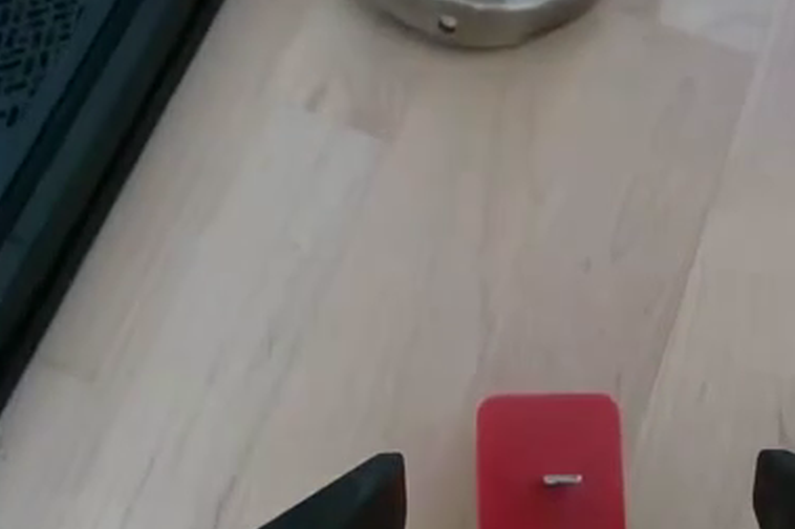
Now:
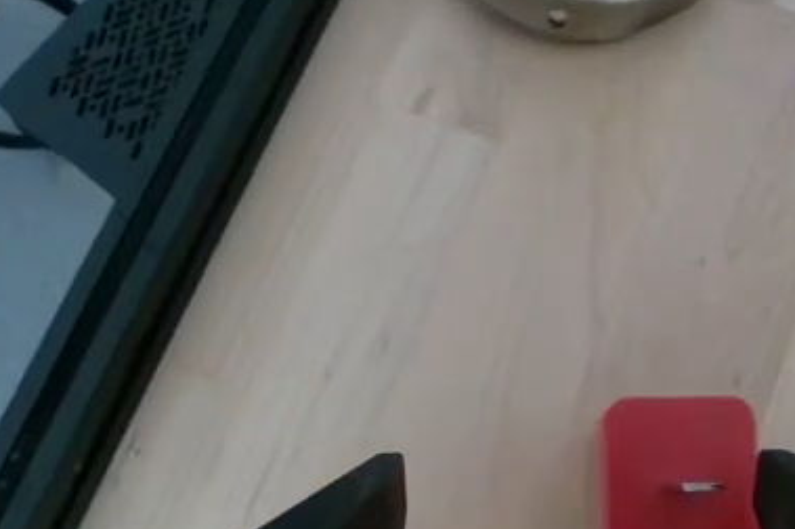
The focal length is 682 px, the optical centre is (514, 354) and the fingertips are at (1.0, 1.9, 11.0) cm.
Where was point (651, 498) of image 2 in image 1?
[521, 491]
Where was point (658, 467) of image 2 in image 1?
[526, 461]
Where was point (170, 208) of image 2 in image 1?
[39, 201]
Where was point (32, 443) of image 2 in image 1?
out of view
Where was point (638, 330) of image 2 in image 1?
[526, 330]
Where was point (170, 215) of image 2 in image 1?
[39, 207]
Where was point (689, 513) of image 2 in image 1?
[556, 504]
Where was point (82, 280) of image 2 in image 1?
out of view
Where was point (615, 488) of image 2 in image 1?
[484, 481]
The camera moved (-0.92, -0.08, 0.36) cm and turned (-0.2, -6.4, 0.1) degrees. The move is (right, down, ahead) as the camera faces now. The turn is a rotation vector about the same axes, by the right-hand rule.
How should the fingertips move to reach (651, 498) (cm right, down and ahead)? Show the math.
Match in image 1: (521, 491)
Lens distortion: small
Without the rotation = (521, 491) rotated by (0.2, 6.4, -0.1) degrees = (598, 489)
Parallax in x = 598 - 651 = -53 px
Pixels from centre = 598 - 514 = 84 px
Depth = (focal length * move right - pixels from centre * move ahead) / parallax = (682 * (-0.92) - 84 * 0.36) / (-53) = (-627.44 - 30.24) / (-53) = -657.68 / (-53) = 12.4 cm
Right of the camera = (x - centre x) * depth / focal length = (651 - 514) * 12.4 / 682 = 2.5 cm
Down from the camera = (y - centre y) * depth / focal length = (498 - 354) * 12.4 / 682 = 2.6 cm
From the fingertips = (right, down, depth) - fingertips = (2.5, 2.6, 12.4) - (1.0, 1.9, 11.0) = (1.5, 0.7, 1.4) cm
Between the fingers? maybe
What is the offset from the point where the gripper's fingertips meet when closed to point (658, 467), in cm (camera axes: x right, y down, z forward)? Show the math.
Match in image 1: (526, 461)
Lens distortion: small
Without the rotation = (526, 461) rotated by (0.2, 6.4, -0.1) degrees = (603, 459)
Parallax in x = 603 - 658 = -55 px
Pixels from centre = 603 - 514 = 89 px
Depth = (focal length * move right - pixels from centre * move ahead) / parallax = (682 * (-0.92) - 89 * 0.36) / (-55) = (-627.44 - 32.04) / (-55) = -659.48 / (-55) = 12.0 cm
Right of the camera = (x - centre x) * depth / focal length = (658 - 514) * 12.0 / 682 = 2.5 cm
Down from the camera = (y - centre y) * depth / focal length = (467 - 354) * 12.0 / 682 = 2.0 cm
From the fingertips = (right, down, depth) - fingertips = (2.5, 2.0, 12.0) - (1.0, 1.9, 11.0) = (1.5, 0.1, 1.0) cm
Between the fingers? maybe
